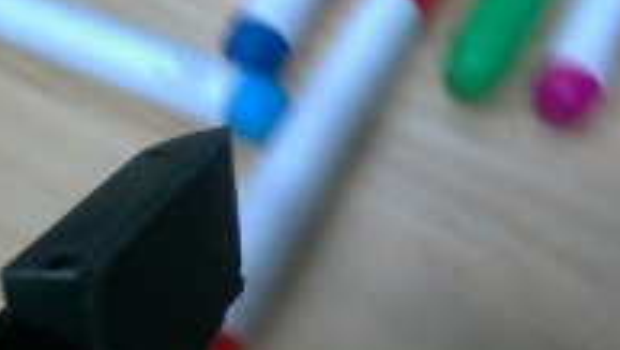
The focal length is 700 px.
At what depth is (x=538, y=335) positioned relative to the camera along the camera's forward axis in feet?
0.423

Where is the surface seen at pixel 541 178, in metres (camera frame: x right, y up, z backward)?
(0.050, -0.001, -0.144)

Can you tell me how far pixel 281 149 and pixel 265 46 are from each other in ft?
0.093

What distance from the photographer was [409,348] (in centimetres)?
13.3

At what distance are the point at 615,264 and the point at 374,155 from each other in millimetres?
56

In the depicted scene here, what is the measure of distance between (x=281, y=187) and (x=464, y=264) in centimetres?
3.9

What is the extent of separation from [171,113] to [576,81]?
91 mm

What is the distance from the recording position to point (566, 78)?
0.458 feet

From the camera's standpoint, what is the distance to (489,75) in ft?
0.478

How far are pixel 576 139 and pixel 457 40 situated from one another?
3.4cm

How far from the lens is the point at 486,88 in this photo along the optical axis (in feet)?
0.484

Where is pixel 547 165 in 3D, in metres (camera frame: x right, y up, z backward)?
(0.051, 0.002, -0.145)

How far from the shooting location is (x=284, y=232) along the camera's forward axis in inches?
5.39

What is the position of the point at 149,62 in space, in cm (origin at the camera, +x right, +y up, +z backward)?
(-3.4, 2.4, -15.8)

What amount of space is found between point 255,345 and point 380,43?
6.8cm

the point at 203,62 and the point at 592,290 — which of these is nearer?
the point at 592,290

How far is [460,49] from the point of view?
0.148m

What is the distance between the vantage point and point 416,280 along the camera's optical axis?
139 millimetres

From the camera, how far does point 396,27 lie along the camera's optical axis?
154 millimetres
